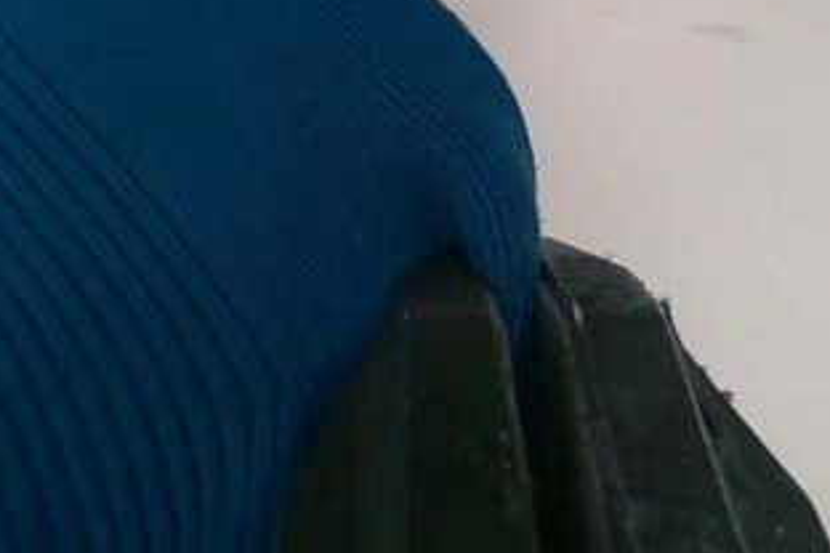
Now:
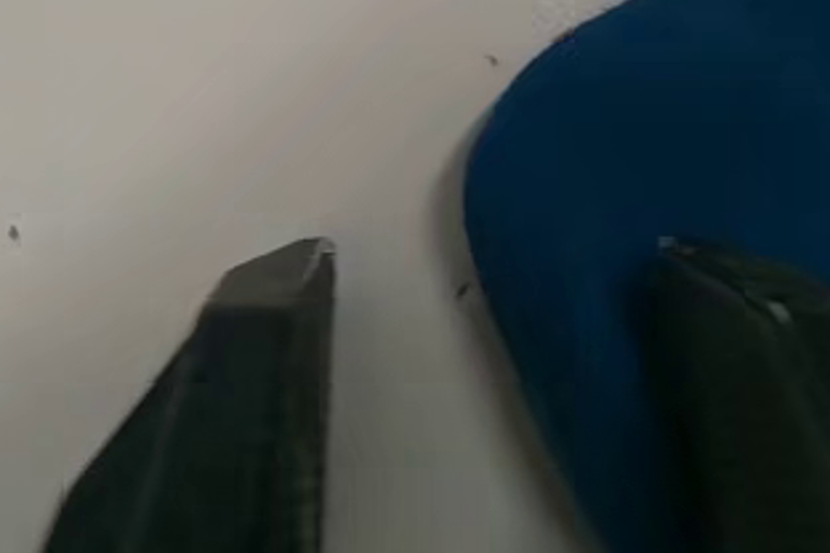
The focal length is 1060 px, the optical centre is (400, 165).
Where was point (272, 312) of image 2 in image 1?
on the gripper
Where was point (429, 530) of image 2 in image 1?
out of view
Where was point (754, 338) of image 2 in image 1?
on the gripper
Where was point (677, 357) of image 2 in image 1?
on the gripper
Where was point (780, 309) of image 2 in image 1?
on the gripper
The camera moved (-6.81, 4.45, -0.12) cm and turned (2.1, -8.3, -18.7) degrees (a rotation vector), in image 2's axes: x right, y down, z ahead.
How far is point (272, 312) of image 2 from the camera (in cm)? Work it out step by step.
Match in image 1: it moves with the camera, so can't triangulate
Depth ≈ 7.7 cm
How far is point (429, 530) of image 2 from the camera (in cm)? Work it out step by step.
Match in image 1: out of view, so can't triangulate
Depth ≈ 9.2 cm
